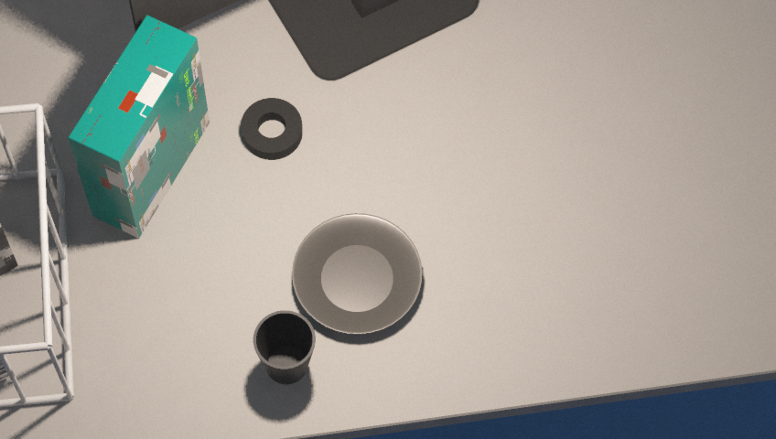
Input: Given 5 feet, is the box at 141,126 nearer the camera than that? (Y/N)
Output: N.
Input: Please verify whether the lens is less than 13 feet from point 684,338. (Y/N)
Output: Y.
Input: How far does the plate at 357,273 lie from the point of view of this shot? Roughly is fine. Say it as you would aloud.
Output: Seven feet.
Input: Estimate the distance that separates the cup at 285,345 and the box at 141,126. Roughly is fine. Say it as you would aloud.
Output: One foot.
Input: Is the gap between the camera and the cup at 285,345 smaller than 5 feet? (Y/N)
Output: N.
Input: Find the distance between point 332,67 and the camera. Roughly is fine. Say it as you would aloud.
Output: Seven feet.
